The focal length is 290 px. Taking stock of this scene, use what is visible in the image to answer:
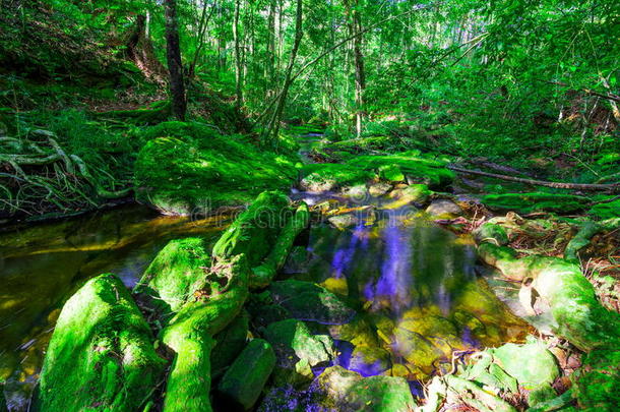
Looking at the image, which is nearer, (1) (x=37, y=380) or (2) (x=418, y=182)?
(1) (x=37, y=380)

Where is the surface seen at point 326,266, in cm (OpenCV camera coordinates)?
(28, 100, 484)

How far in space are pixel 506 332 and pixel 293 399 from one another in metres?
2.57

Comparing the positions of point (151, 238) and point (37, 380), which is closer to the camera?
point (37, 380)

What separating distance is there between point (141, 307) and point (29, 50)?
10.5m

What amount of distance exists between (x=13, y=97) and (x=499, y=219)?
11.6 metres

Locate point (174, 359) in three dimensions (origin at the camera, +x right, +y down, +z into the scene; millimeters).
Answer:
(-979, 1107, 2088)

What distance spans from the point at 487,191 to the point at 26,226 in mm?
11457

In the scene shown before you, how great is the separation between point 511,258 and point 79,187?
8.40 m

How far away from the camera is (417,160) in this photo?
1064 centimetres

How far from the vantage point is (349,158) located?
12727 mm

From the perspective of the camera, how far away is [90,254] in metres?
4.64

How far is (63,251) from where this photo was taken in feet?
15.2

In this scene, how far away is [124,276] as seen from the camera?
4.12 meters

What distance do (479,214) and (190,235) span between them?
6.39 metres

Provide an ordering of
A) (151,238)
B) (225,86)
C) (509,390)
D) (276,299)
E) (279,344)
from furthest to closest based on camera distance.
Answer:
(225,86) → (151,238) → (276,299) → (279,344) → (509,390)

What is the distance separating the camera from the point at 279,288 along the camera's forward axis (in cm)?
381

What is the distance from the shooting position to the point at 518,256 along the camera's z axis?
181 inches

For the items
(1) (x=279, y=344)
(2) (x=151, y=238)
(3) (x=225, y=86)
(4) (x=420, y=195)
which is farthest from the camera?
(3) (x=225, y=86)

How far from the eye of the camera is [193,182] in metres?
6.68

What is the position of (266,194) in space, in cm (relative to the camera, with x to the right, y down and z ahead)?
(-81, -21, 541)

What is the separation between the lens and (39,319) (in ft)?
10.5

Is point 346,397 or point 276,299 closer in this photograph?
point 346,397
